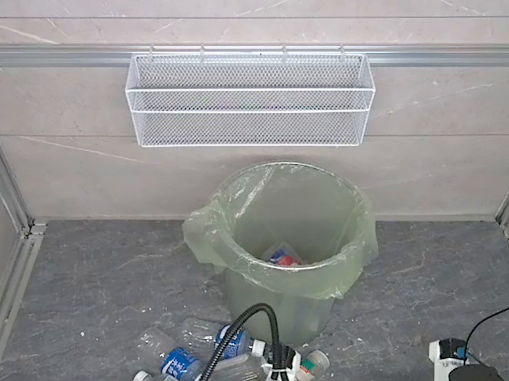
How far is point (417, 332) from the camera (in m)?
1.03
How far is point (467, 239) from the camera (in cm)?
120.2
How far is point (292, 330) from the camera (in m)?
0.95
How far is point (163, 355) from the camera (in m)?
0.93
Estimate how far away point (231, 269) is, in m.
0.81
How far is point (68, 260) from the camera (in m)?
1.16
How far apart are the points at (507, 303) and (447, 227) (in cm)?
23.3
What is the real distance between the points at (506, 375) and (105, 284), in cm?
84.0
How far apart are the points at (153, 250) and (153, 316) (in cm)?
18.7
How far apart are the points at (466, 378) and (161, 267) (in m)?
0.70
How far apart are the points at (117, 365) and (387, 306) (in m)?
0.57
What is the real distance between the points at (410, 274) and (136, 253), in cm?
62.4
